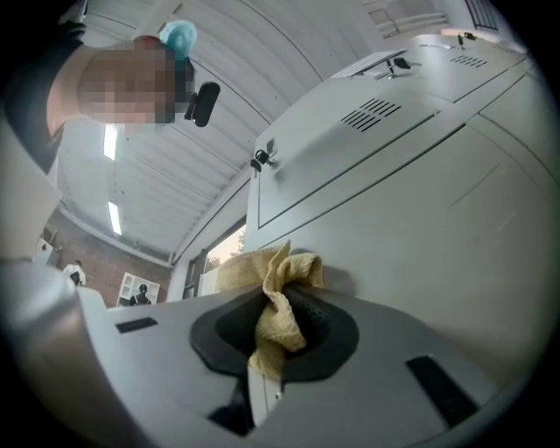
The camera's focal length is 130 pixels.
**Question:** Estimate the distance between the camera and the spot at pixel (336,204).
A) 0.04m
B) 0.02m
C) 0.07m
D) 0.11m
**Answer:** D)

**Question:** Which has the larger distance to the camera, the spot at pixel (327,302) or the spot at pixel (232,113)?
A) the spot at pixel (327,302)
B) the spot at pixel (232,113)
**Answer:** B)

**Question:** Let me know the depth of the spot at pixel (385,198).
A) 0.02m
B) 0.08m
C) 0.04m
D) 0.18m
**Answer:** B)

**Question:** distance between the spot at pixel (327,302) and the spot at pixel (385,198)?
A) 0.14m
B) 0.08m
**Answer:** B)

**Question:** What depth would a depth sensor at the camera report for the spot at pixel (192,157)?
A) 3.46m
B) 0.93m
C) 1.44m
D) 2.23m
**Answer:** C)

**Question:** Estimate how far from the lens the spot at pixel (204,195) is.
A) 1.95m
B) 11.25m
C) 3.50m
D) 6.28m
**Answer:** A)

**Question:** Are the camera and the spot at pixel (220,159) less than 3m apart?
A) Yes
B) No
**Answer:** A)

